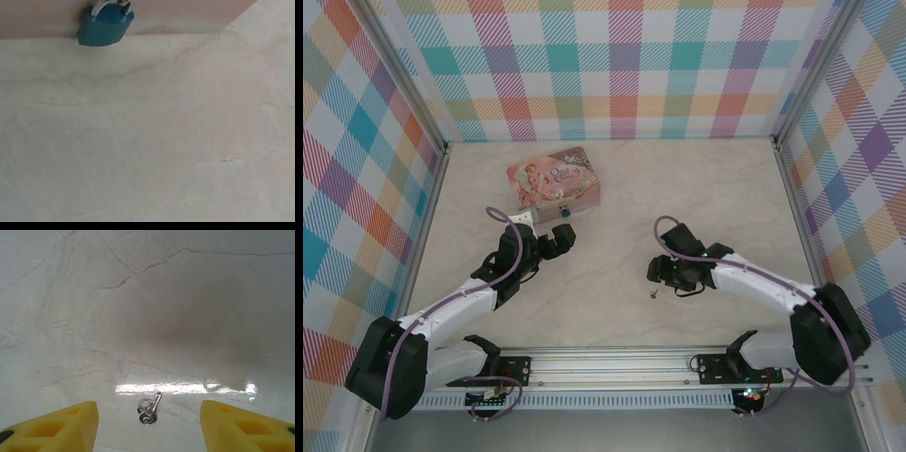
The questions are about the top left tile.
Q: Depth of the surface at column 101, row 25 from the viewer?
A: about 21.2cm
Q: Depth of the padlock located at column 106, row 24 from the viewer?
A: about 21.1cm
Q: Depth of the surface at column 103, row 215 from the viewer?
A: about 21.3cm
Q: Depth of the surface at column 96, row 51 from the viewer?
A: about 24.7cm
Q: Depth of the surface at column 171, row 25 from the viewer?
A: about 26.6cm
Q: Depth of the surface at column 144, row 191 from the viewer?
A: about 22.8cm
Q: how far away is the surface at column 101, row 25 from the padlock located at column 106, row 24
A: about 0.2cm
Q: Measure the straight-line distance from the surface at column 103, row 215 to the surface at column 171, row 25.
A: about 12.5cm
